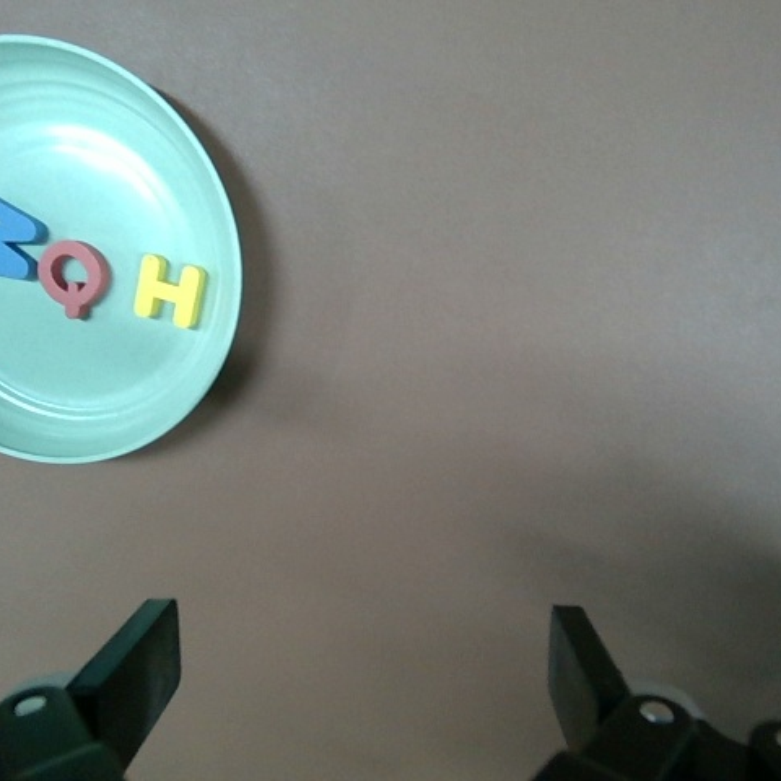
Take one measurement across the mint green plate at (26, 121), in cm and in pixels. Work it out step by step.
Actual size ≈ 19.7 cm
Edge pixels: (60, 43), (60, 461)
Size in the image = 461 - 43 = 418 px
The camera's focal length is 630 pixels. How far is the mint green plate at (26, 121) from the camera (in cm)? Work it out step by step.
Distance from the camera = focal length × actual size / size in the image = 630 × 19.7 / 418 = 29.7 cm
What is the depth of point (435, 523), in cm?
34.8
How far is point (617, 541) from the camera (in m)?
0.345
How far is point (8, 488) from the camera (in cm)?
35.9
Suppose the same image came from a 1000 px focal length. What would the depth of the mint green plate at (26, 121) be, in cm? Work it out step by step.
Distance from the camera = focal length × actual size / size in the image = 1000 × 19.7 / 418 = 47.1 cm
